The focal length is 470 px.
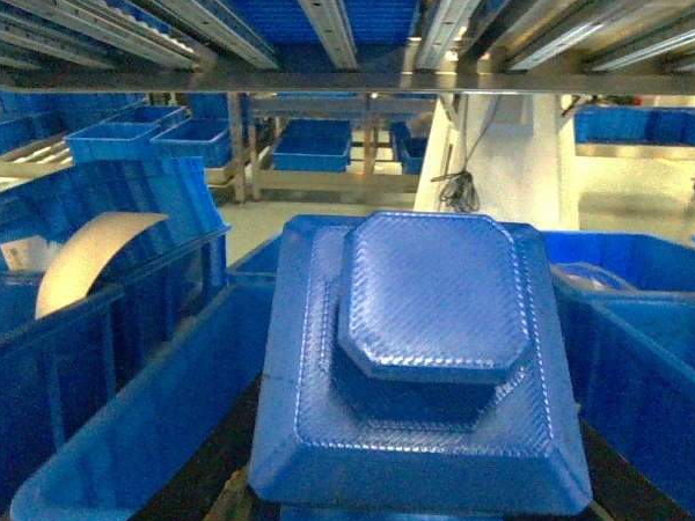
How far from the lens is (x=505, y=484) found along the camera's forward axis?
0.193 ft

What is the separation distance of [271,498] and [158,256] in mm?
750

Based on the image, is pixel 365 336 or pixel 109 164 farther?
pixel 109 164

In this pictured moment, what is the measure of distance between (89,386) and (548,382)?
0.638 metres

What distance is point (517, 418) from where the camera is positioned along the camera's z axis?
6.0 centimetres

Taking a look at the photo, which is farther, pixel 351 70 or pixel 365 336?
pixel 351 70

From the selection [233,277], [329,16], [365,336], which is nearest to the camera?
[365,336]

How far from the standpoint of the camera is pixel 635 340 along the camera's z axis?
46.6cm

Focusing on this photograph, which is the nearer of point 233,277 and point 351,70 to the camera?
point 233,277

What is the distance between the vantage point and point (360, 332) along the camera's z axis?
5.7cm

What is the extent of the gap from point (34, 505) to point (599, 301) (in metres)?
0.582

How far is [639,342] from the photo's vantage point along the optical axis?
1.504 ft

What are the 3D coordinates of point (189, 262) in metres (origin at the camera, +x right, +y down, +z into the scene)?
(-0.294, 0.004, 0.884)

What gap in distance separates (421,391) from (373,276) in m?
0.016

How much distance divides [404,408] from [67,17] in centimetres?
65.7

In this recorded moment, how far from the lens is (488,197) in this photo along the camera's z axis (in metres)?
1.341

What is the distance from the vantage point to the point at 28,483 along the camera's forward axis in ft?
0.830

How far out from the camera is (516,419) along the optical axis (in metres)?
0.060

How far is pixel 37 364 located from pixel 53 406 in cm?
5.9

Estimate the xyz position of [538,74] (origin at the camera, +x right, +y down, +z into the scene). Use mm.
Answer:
(356, -348, 878)

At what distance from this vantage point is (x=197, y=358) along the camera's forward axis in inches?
18.59

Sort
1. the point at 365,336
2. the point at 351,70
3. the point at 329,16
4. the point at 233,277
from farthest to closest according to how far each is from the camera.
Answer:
1. the point at 351,70
2. the point at 233,277
3. the point at 329,16
4. the point at 365,336

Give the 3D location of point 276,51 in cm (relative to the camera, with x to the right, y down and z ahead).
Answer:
(-13.0, -38.2, 86.8)
